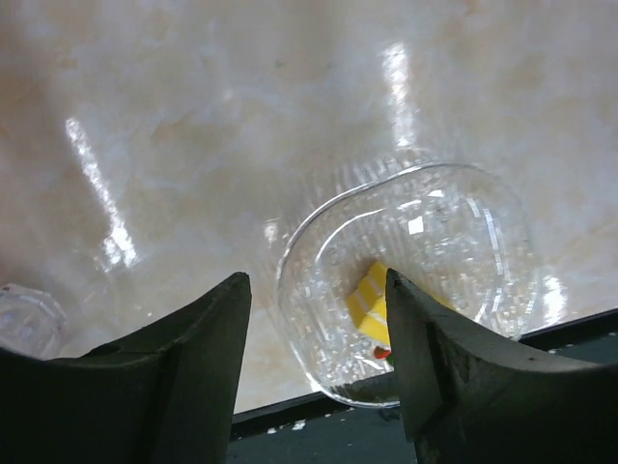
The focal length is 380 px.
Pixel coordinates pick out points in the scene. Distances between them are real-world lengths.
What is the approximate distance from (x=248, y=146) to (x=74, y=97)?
78 millimetres

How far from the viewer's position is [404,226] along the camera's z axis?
0.212 m

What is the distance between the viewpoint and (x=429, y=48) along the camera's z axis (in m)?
0.180

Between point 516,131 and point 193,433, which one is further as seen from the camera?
point 516,131

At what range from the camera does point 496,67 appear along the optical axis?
18.7 cm

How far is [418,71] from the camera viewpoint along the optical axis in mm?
183

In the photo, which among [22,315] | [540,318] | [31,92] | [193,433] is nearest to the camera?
[193,433]

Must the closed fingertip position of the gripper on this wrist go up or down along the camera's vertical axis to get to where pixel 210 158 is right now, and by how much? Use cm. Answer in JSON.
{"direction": "up", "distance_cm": 5.5}

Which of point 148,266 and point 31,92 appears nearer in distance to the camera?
point 31,92

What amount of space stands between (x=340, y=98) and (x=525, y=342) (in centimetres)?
21.0

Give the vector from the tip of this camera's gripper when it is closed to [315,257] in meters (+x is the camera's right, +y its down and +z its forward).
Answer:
(0.000, -0.005, 0.062)

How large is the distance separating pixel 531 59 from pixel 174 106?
17.7 centimetres

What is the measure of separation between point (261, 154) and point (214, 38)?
54 millimetres

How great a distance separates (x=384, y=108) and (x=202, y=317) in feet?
0.454

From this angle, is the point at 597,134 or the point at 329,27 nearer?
the point at 329,27

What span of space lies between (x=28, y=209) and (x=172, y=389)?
0.523 ft

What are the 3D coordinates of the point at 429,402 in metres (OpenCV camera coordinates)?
(0.027, 0.040, 0.089)

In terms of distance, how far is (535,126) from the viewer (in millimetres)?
202

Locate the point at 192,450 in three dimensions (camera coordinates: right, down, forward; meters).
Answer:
(-0.027, 0.049, 0.084)

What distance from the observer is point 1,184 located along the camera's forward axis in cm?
17.4

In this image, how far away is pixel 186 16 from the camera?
0.526ft

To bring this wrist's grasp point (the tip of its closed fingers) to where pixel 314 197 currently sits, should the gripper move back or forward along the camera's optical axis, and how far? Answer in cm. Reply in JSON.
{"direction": "forward", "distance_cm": 4.9}

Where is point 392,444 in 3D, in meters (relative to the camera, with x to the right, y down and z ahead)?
(0.057, 0.153, 0.271)

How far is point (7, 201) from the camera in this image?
0.177 meters

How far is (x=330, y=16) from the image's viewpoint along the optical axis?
0.553 feet

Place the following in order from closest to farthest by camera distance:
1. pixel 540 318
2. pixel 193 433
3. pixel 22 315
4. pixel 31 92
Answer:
1. pixel 193 433
2. pixel 31 92
3. pixel 22 315
4. pixel 540 318

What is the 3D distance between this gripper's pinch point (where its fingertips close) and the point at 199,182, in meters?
0.082
